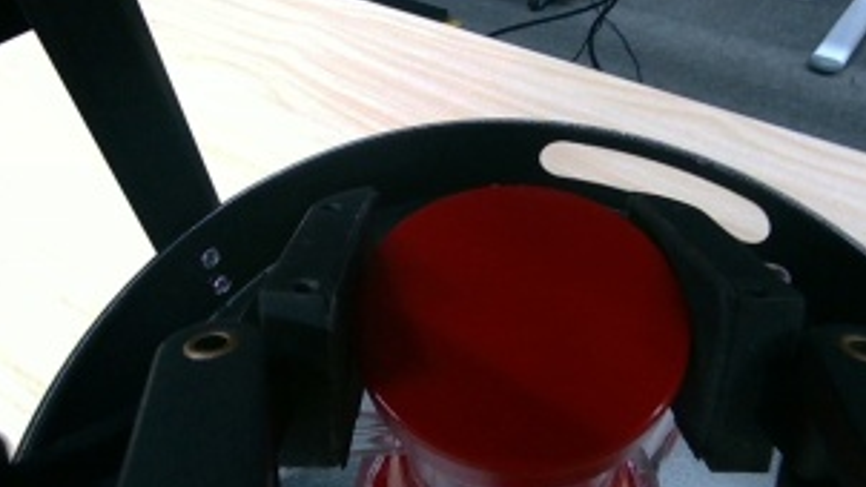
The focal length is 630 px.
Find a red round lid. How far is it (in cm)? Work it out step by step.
Pixel: (526, 316)
Edge pixels: (362, 336), (686, 336)
Size in pixels = 686 - 362 = 324 px
Real size: about 4.0 cm
Distance = focal length * real size / size in pixels = 630 * 4.0 / 324 = 7.8 cm
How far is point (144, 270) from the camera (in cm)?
20.3
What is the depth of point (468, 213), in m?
0.09
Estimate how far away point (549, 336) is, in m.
0.08
